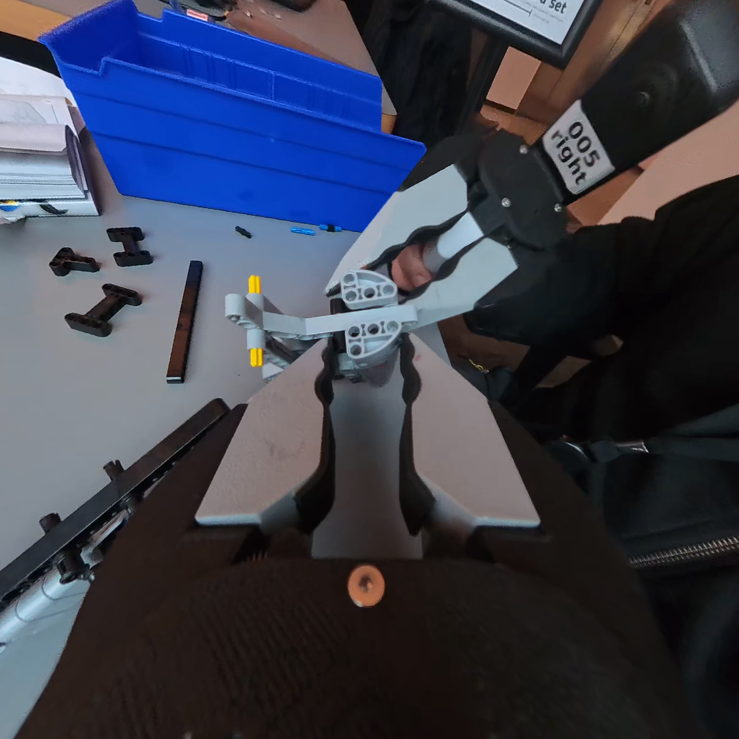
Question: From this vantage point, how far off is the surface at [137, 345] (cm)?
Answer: Approximately 20.4 cm.

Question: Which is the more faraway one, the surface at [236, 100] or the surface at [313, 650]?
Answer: The surface at [236, 100].

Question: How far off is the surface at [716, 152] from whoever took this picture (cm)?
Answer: Approximately 189.7 cm.

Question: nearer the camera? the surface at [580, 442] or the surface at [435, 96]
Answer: The surface at [580, 442].

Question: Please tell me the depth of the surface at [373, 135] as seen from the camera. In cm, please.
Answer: Approximately 27.5 cm.

